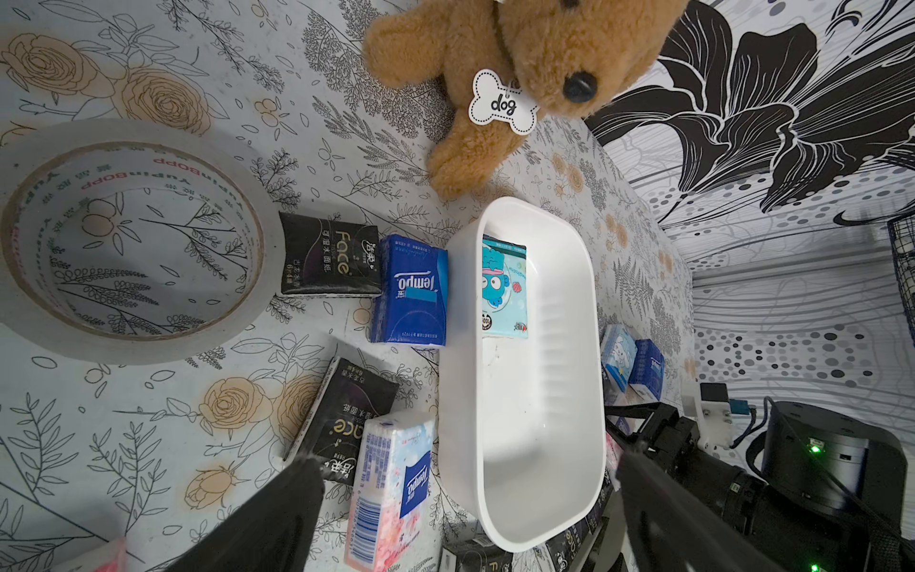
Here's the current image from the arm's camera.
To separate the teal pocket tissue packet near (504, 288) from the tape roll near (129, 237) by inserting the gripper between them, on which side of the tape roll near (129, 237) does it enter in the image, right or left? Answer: Right
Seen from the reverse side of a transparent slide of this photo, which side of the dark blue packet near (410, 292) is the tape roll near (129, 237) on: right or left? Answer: Right
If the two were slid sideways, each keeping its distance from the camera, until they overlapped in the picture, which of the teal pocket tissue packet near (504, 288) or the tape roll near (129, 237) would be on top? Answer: The tape roll
